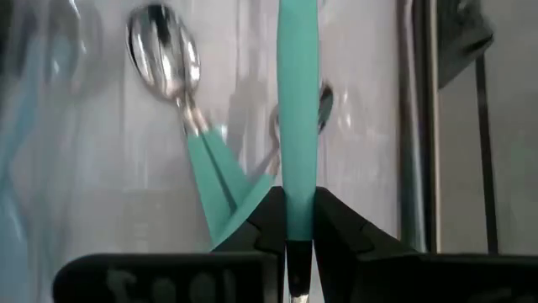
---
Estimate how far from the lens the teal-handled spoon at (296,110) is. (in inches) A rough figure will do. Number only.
3

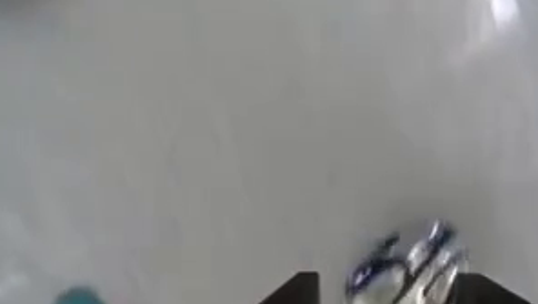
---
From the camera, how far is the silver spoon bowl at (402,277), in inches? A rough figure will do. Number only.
9

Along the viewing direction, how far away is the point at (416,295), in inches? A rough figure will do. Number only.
9

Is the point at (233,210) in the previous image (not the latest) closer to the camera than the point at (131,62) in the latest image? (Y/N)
Y.

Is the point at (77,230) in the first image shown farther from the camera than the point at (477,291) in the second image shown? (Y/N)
Y.

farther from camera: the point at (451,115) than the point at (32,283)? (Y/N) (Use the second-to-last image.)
Y.

